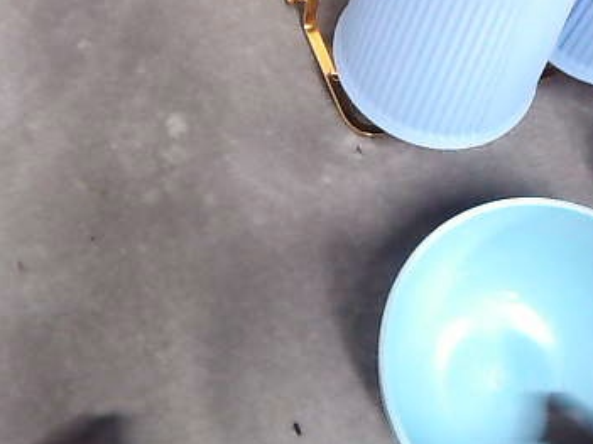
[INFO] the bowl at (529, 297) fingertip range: 21 cm
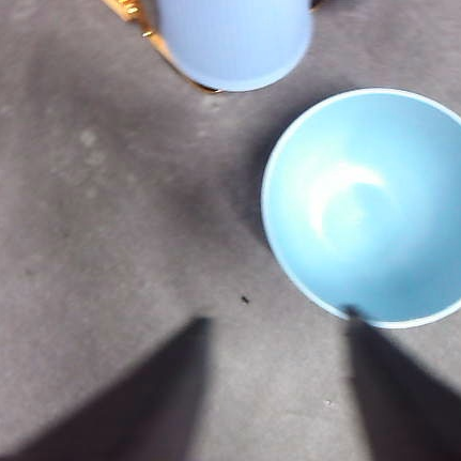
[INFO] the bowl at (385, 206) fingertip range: 19 cm
